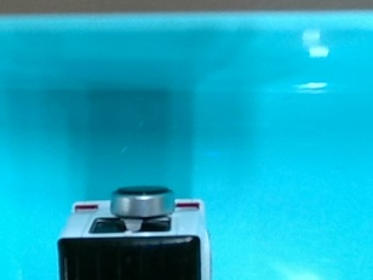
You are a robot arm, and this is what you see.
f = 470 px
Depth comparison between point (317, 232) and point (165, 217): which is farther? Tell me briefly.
Seen from the camera, of point (317, 232) and point (165, 217) the further one is point (317, 232).
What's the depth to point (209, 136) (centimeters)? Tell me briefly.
The estimated depth of point (209, 136) from the camera is 23.2 cm.
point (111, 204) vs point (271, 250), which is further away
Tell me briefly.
Of point (111, 204) and point (271, 250), the camera is farther from point (271, 250).
